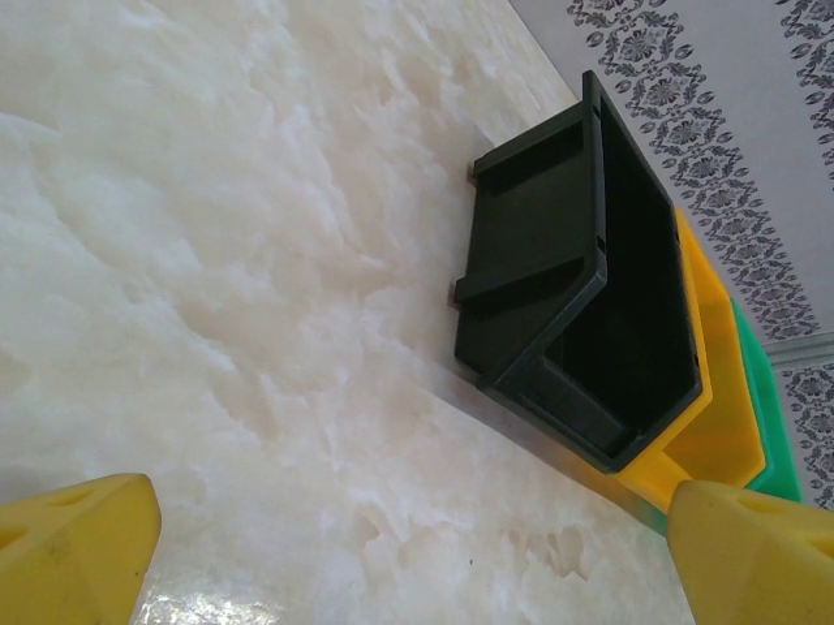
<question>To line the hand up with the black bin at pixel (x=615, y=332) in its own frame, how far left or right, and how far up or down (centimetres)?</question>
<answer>12.4 to the right, then 7.4 down</answer>
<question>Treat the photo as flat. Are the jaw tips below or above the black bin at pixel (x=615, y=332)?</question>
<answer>below</answer>
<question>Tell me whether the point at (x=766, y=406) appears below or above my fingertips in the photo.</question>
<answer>above</answer>
